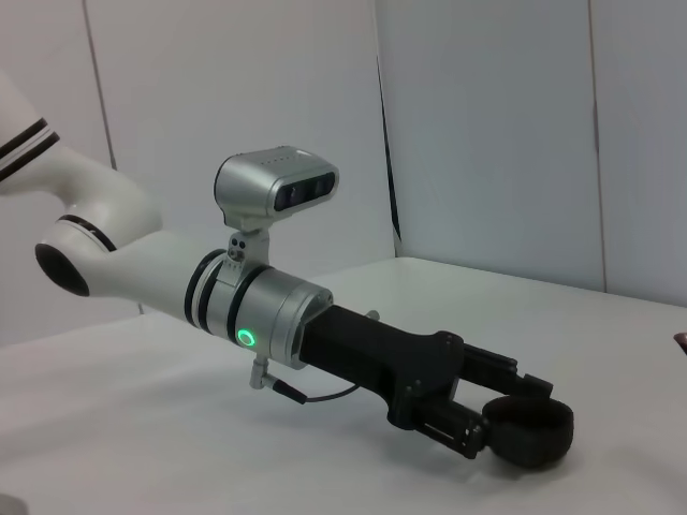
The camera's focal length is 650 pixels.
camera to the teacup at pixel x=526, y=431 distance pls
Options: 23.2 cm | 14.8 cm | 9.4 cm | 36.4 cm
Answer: 36.4 cm
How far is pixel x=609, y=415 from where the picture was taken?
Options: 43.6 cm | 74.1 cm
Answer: 43.6 cm
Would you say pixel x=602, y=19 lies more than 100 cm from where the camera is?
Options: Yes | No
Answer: No
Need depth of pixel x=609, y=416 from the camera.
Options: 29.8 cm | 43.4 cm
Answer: 43.4 cm
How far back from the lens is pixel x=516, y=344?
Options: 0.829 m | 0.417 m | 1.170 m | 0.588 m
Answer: 0.588 m
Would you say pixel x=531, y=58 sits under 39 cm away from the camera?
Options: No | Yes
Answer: No
